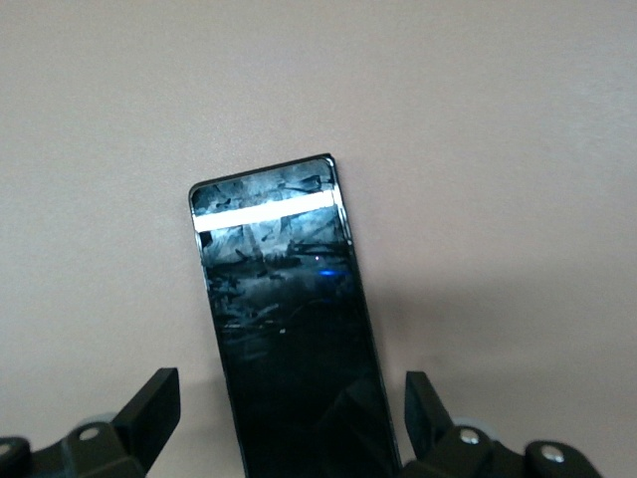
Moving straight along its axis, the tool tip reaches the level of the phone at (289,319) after 1.3 centimeters.
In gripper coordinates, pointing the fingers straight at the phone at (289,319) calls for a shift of 0.3 centimeters left and 2.3 centimeters up.
